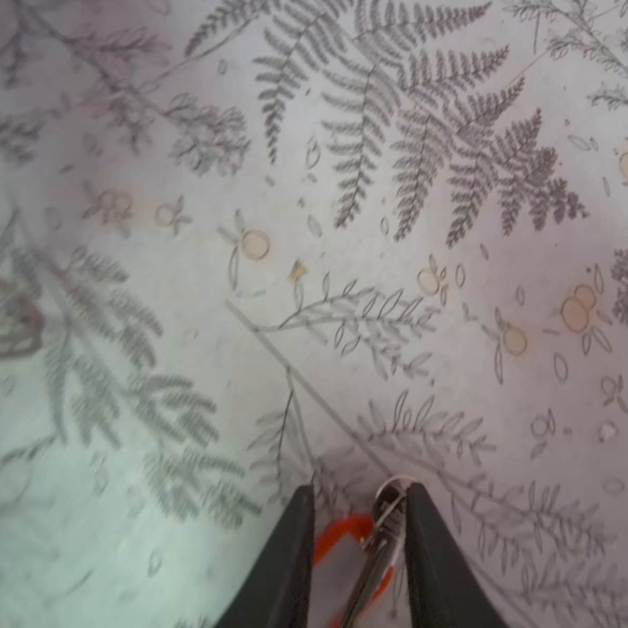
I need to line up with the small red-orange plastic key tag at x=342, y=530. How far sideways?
0.4 centimetres to the left.
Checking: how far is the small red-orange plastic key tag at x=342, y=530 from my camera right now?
10.1 centimetres.
